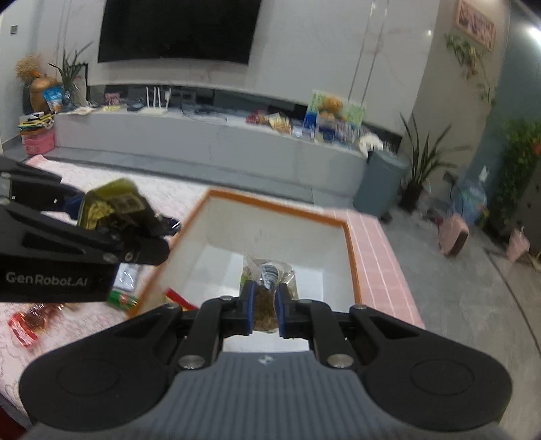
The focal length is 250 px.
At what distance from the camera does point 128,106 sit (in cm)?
150.4

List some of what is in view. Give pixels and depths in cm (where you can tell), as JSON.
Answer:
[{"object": "red packet", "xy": [27, 322]}, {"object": "orange box", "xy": [350, 250], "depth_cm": 31.4}]

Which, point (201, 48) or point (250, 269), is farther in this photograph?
point (201, 48)

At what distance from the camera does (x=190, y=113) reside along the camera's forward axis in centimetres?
150.7

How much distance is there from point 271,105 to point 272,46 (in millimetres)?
435

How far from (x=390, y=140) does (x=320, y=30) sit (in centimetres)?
92.3

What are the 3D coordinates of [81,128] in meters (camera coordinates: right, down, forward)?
(-1.412, -0.759, 1.431)

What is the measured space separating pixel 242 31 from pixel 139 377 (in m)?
1.690

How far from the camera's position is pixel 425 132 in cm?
153.2

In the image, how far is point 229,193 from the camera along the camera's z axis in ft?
1.190

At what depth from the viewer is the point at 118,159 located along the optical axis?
1.504 meters

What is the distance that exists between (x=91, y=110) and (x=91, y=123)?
114 millimetres

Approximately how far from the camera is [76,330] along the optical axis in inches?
9.68

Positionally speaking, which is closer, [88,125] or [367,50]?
[367,50]

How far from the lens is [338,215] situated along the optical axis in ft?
1.974

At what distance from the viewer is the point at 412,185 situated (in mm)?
1565

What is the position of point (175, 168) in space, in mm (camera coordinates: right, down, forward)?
(-588, -382, 1522)

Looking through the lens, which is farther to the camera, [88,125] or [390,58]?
[88,125]
